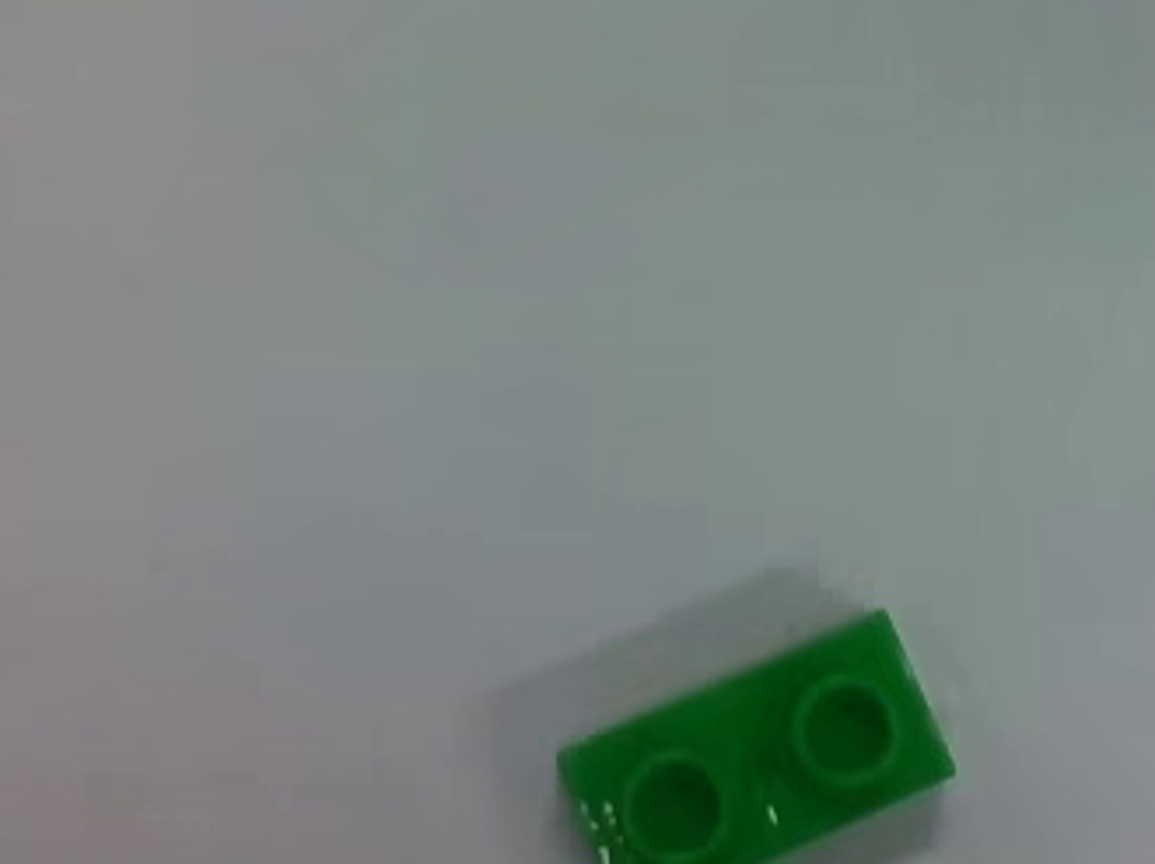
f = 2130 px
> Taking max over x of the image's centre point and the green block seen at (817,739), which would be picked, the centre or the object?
the object
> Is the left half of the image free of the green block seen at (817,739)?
yes
